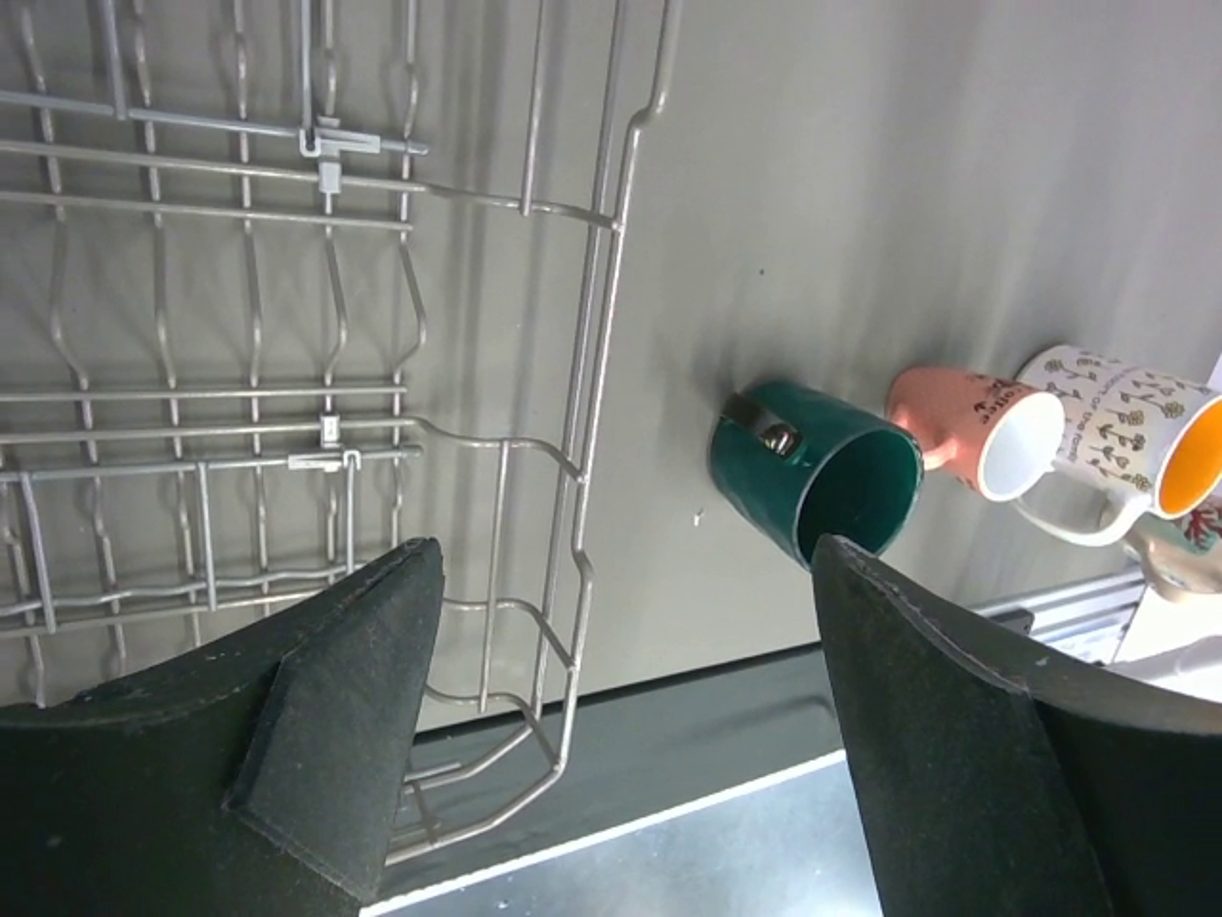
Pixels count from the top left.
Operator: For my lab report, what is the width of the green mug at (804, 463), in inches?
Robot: 3.3 in
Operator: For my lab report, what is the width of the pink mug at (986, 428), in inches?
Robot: 2.3 in
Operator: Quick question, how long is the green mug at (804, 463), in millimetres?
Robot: 117 mm
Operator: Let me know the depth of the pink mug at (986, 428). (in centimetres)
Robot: 41.6 cm
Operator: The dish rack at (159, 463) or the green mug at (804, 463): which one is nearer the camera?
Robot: the dish rack
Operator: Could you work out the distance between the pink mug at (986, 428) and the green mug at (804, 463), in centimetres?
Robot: 12.5 cm
